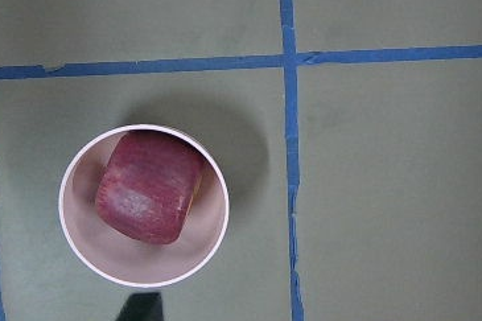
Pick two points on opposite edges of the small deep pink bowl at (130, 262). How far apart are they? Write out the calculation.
Physical span ≈ 11.9 cm
Edge pixels: (58, 206), (227, 206)
Span in pixels = 227 - 58 = 169 px
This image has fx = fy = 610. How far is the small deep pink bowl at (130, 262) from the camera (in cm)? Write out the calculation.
Distance from the camera = focal length × physical span / span in pixels = 610 × 11.9 / 169 = 43.0 cm
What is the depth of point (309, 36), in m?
0.472
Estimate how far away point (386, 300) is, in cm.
50.3
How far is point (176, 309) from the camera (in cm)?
49.9
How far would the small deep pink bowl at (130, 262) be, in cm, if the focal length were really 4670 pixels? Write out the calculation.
Distance from the camera = focal length × physical span / span in pixels = 4670 × 11.9 / 169 = 328.8 cm
